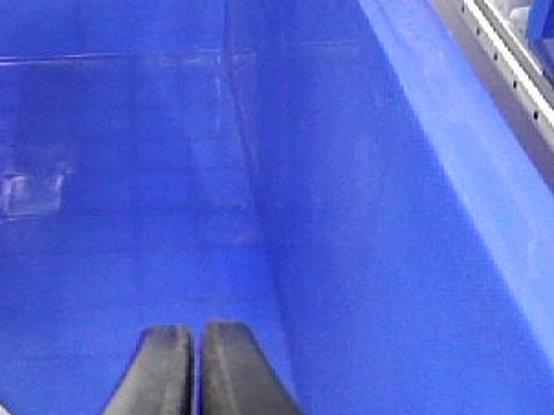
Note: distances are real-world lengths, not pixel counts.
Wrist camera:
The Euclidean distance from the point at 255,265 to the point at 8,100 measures 19.4 centimetres.
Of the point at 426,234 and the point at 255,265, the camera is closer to the point at 426,234.
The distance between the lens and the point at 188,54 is 54.8 centimetres.
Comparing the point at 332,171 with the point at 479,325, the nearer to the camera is the point at 479,325.
